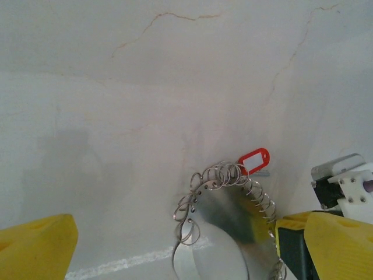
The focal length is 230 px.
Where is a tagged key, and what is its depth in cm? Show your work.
Location: (254, 159)
Opposite edges: (250, 152), (259, 170)
Apparent span = √((259 − 250)² + (170 − 152)²) = 20 px
True span ≈ 2.4 cm
Distance = focal length × true span / apparent span = 230 × 2.4 / 20 = 27.6 cm
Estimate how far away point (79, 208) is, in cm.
18.1
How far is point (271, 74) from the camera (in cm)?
27.8
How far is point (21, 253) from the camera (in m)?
0.066
